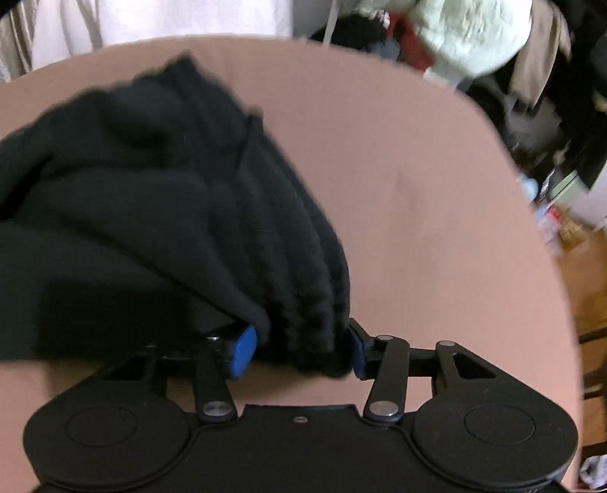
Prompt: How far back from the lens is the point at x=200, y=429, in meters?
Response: about 0.051 meters

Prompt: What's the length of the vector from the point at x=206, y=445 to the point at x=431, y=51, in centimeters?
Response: about 95.1 centimeters

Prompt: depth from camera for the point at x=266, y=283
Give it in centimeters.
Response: about 13.4 centimeters

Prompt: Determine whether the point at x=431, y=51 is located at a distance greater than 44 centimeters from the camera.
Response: yes

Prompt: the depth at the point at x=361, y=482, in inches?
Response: about 1.5 inches

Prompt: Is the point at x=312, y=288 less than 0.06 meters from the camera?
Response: no

